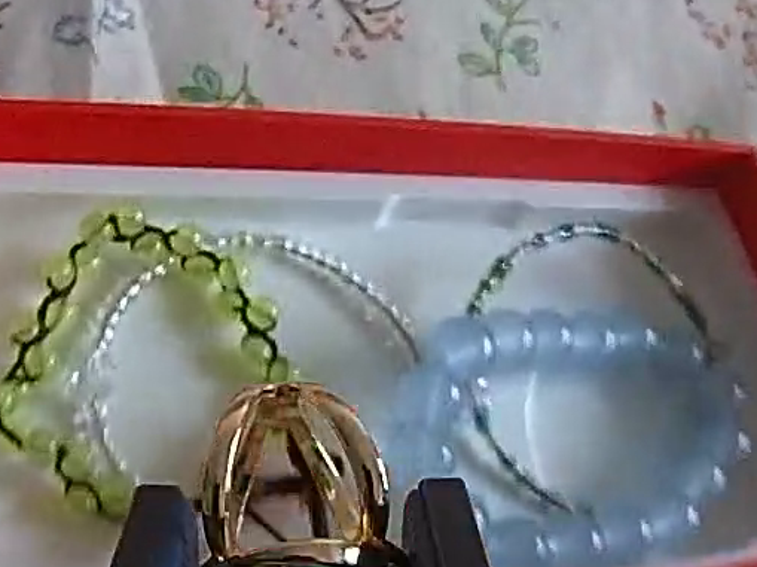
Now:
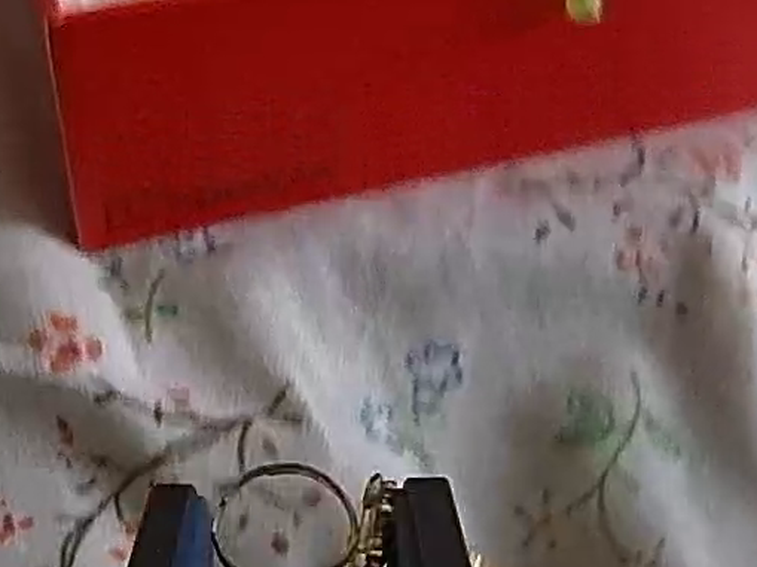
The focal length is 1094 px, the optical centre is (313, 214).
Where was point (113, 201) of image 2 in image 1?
out of view
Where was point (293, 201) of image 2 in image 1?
out of view
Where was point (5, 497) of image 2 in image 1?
out of view
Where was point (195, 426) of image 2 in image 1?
out of view
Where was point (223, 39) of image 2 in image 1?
out of view
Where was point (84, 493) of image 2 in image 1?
out of view
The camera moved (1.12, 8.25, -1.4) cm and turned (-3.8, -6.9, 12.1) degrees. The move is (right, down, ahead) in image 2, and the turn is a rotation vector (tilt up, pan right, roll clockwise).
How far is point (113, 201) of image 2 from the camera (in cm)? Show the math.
Match in image 1: out of view, so can't triangulate
Depth by eye ~ 17.7 cm
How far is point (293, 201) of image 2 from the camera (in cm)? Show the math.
Match in image 1: out of view, so can't triangulate
Depth by eye ~ 19.1 cm
